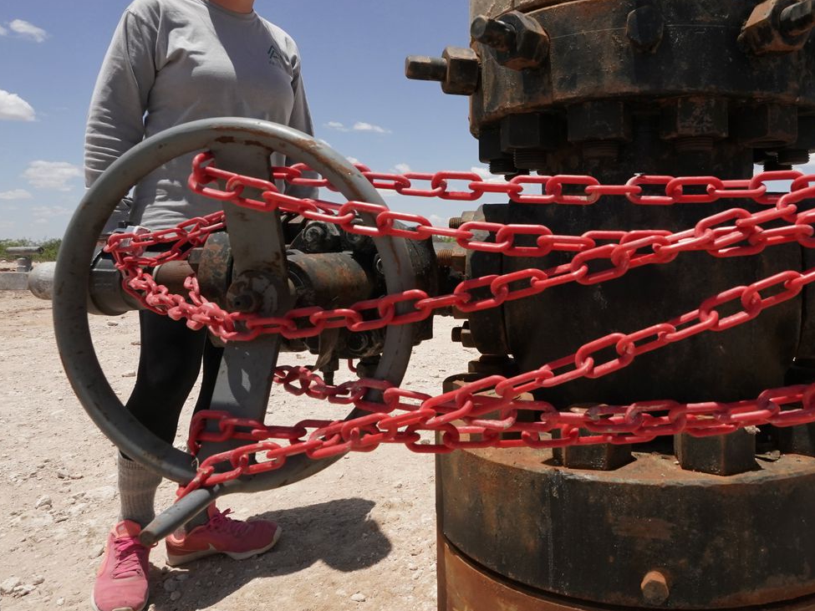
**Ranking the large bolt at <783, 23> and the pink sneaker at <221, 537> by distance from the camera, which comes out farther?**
The pink sneaker.

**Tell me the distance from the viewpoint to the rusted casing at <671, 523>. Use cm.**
94.2 cm.

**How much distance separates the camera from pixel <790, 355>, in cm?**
108.0 cm.

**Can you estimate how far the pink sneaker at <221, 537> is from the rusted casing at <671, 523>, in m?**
1.312 m.

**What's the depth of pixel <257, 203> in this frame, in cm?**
92.1 cm.

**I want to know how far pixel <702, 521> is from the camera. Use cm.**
93.8 cm.

